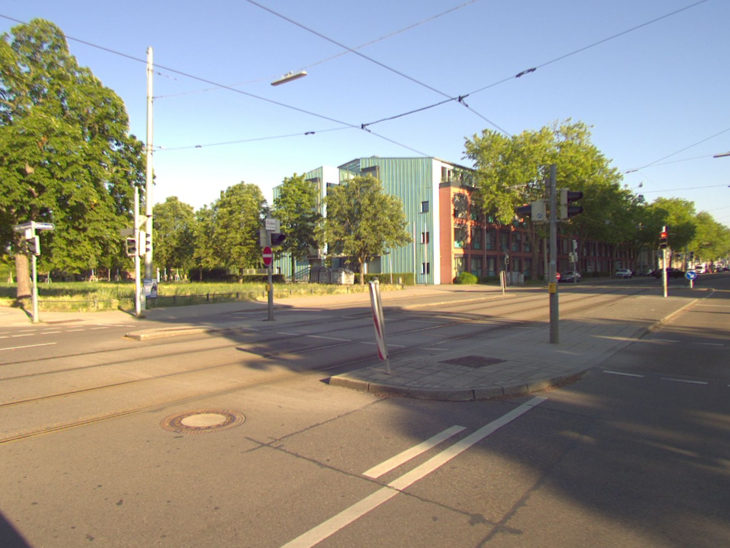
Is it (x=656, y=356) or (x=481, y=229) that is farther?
(x=481, y=229)

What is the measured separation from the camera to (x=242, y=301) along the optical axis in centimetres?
2589

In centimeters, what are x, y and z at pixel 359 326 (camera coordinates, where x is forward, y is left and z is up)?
(1397, 16, -141)

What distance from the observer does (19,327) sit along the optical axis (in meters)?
15.6

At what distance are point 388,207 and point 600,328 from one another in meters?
27.6

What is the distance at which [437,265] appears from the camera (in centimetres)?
5468

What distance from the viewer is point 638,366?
8348mm

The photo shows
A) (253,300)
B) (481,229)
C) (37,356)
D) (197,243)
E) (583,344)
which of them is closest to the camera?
(37,356)

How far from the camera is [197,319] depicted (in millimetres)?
17860

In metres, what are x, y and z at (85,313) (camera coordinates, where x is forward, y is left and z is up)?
(18.74, 10.92, -1.52)

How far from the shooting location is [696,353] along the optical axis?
9854 mm

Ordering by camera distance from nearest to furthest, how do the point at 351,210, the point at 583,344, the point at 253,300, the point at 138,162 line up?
the point at 583,344 → the point at 138,162 → the point at 253,300 → the point at 351,210

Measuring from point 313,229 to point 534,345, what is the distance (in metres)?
37.5

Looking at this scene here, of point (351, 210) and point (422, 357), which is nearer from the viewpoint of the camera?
point (422, 357)

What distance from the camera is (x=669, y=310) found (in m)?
18.4

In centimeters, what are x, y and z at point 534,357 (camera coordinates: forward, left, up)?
(901, -289, -140)

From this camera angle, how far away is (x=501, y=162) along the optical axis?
54.8 metres

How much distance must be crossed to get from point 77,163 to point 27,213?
6.05 m

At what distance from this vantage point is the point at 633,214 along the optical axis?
7114cm

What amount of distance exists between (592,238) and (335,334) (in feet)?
244

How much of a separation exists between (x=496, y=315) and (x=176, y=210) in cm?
5295

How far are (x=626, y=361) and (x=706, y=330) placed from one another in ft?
20.1

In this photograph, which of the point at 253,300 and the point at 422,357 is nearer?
the point at 422,357
